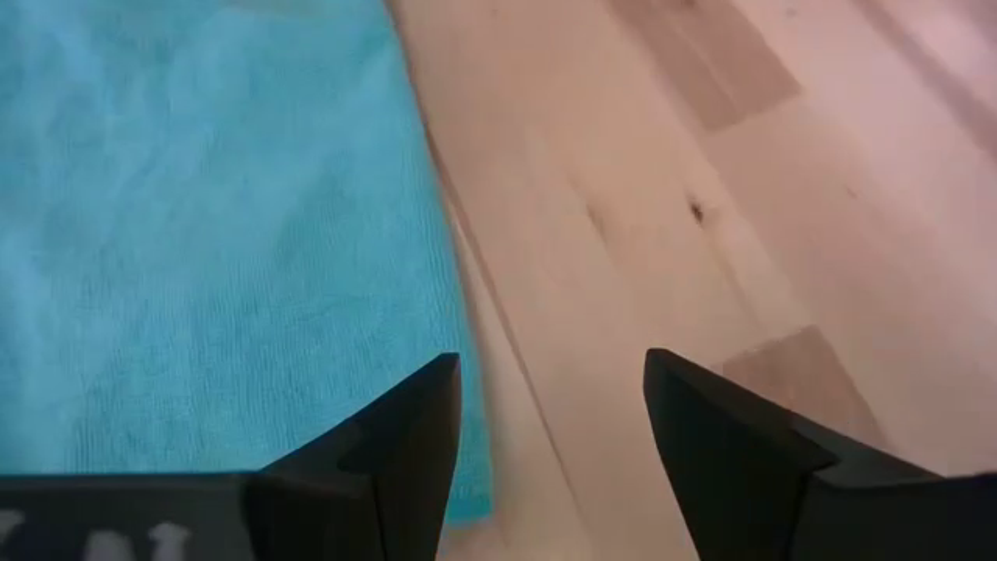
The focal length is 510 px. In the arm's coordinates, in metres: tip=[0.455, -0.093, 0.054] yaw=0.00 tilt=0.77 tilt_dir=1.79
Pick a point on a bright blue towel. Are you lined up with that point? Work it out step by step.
Bright blue towel: pixel (229, 285)
Going straight down, the gripper lands at: (572, 413)
Offset right in the image ~ -0.121 m
Offset up in the image ~ 0.047 m
Image right, in the arm's axes = (cos(yaw), sin(yaw)) = (cos(0.00), sin(0.00)) = (1.000, 0.000)
Image up, in the arm's axes = (-sin(yaw), cos(yaw)) = (0.000, 1.000)
Move = offset right * image right + offset up * image up = -0.121 * (1.000, 0.000) + 0.047 * (0.000, 1.000) = (-0.121, 0.047) m
Target = tip + move = (0.455, -0.093) + (-0.121, 0.047) = (0.334, -0.046) m
Length of the move = sqrt((-0.121)**2 + 0.047**2) = 0.130 m
Lined up (within 0.02 m)? 0.130 >= 0.02, so no
